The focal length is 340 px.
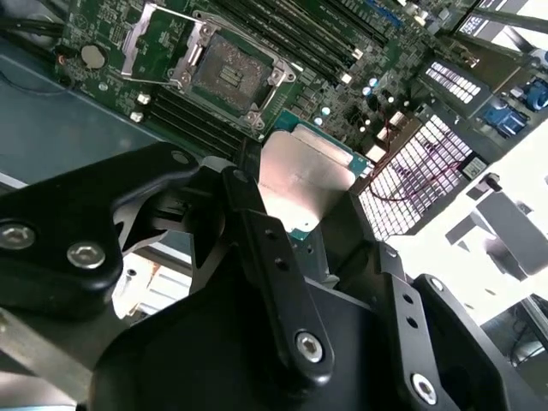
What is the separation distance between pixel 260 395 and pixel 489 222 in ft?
1.199

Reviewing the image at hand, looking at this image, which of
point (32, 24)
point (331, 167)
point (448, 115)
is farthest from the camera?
point (32, 24)

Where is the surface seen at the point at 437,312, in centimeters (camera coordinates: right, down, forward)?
(5.0, 3.3, 10.2)

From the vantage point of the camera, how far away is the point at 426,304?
105 mm

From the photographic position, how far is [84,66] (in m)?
0.310

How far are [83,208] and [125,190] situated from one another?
0.012 meters

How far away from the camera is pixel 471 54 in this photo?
24.1 centimetres

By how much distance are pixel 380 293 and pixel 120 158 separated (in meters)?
0.080

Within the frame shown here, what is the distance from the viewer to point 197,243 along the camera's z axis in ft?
0.353

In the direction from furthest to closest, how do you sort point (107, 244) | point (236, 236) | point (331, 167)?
point (331, 167), point (236, 236), point (107, 244)

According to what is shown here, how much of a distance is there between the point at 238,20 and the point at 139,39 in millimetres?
90

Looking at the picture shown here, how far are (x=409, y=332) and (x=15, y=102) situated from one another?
32.5 cm

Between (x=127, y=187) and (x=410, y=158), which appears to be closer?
(x=127, y=187)

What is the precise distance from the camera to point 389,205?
28.5 cm

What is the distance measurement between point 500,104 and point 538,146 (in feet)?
0.129

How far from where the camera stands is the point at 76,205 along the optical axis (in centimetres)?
7.1

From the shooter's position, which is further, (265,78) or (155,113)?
(155,113)

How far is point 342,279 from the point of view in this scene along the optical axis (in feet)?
0.411

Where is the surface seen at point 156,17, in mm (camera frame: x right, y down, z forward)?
(-99, -159, 286)

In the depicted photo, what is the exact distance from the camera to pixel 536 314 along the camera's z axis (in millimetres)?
1252

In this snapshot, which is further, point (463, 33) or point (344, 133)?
point (344, 133)

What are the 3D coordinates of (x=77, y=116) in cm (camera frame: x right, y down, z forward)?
(-17.3, -7.7, 29.9)

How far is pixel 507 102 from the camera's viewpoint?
210 millimetres
